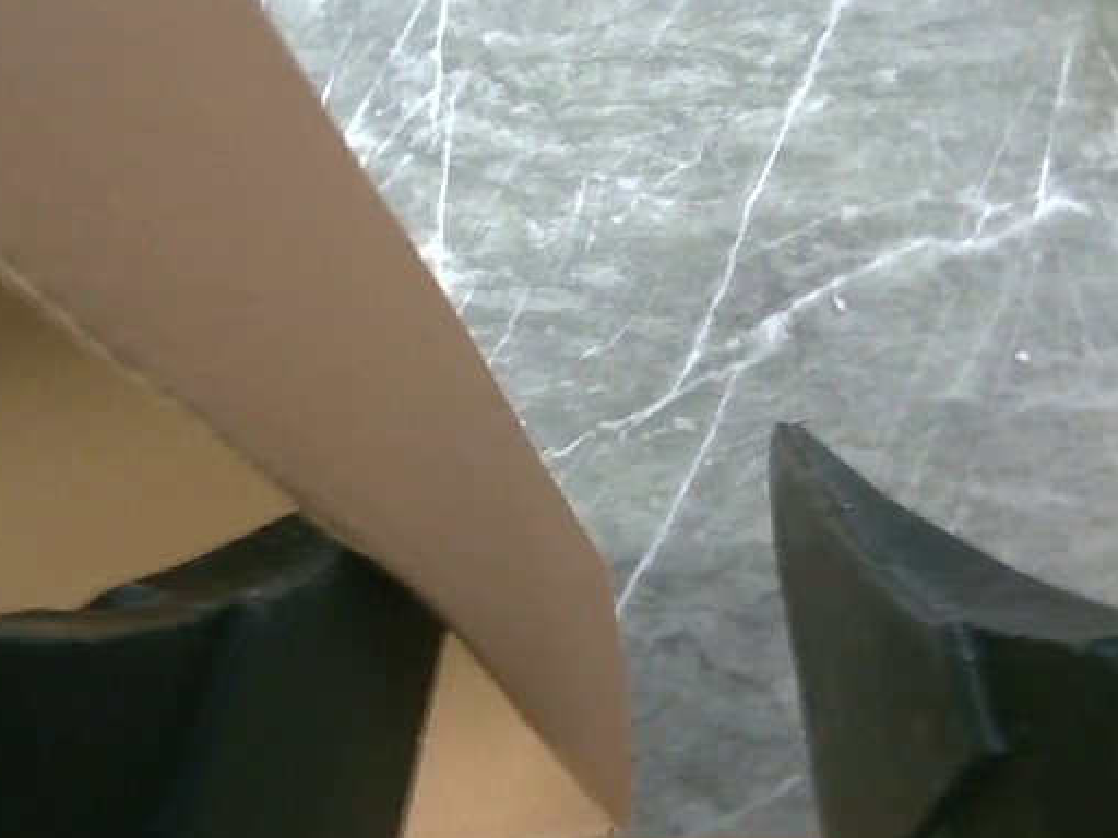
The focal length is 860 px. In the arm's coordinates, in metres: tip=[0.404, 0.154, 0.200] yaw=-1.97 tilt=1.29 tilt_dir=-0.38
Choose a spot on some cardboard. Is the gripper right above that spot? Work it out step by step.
Cardboard: pixel (197, 341)
Where the gripper would land: (676, 592)
Error right in the picture ≈ -0.031 m
Error up in the picture ≈ -0.012 m (as if seen from straight overhead; perspective puts the point's pixel above the landing spot)
Picture right, in the arm's axes = (cos(yaw), sin(yaw)) = (cos(-1.97), sin(-1.97)) = (-0.389, -0.921)
Picture up, in the arm's axes = (-sin(yaw), cos(yaw)) = (0.921, -0.389)
Move = error right * picture right + error up * picture up = -0.031 * (-0.389, -0.921) + (-0.012) * (0.921, -0.389) = (0.001, 0.033) m
Goal = tip + move = (0.404, 0.154) + (0.001, 0.033) = (0.405, 0.187) m
Distance to move = sqrt(0.001^2 + 0.033^2) = 0.033 m
Lined up (within 0.02 m)? 0.033 >= 0.02, so no
